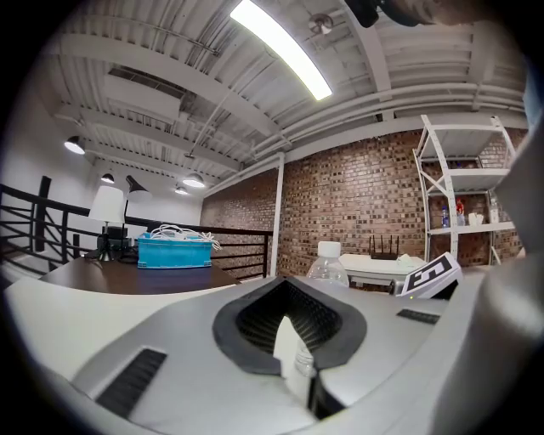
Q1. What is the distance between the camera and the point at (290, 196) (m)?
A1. ~2.199 m

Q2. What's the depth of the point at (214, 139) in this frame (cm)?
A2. ~225.2 cm

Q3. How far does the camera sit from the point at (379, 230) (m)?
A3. ~1.265 m

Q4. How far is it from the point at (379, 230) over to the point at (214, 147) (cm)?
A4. ~358.6 cm

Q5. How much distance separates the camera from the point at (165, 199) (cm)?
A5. ~373.5 cm

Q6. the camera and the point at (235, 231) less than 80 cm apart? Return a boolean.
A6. False

